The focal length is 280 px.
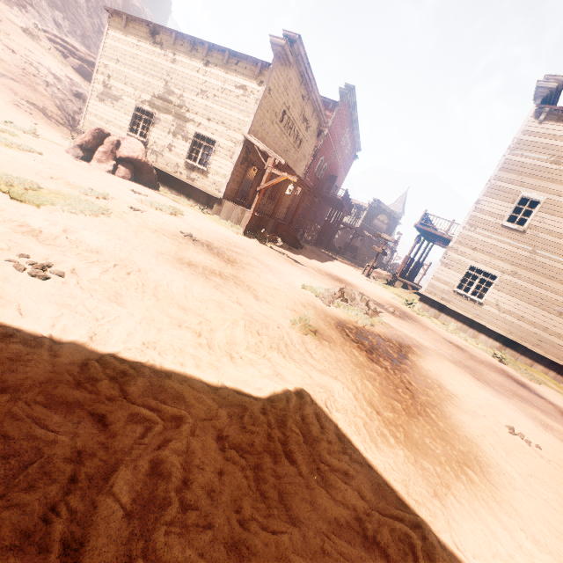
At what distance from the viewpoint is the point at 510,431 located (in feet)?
15.2

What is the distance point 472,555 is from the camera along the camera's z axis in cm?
211

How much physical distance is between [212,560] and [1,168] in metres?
8.19

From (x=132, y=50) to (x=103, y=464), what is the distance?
1965 cm

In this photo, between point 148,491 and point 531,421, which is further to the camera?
point 531,421

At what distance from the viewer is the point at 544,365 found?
1277cm

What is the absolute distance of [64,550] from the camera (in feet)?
3.97

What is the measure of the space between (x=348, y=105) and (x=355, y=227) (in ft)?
58.5

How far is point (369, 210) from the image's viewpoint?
1623 inches

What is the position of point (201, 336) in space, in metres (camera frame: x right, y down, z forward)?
(-0.92, 0.63, 3.24)

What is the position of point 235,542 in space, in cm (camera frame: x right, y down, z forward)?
(-25, 140, 152)

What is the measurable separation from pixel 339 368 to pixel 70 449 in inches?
128

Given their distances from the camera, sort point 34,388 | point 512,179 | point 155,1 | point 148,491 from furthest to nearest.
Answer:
point 155,1 > point 512,179 > point 34,388 > point 148,491

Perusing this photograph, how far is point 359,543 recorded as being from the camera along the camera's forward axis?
182 cm

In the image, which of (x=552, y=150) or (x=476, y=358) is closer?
(x=476, y=358)

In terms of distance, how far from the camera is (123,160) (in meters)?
12.4

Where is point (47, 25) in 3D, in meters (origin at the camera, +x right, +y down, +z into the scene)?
(-28.78, -31.48, 34.56)

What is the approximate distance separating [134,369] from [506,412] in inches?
264

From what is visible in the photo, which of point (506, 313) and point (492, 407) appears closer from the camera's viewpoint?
point (492, 407)

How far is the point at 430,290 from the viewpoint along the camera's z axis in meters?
15.5

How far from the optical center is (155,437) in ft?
6.05

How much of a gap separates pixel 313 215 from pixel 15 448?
3230 cm

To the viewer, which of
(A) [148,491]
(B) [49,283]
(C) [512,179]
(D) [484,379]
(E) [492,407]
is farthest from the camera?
(C) [512,179]
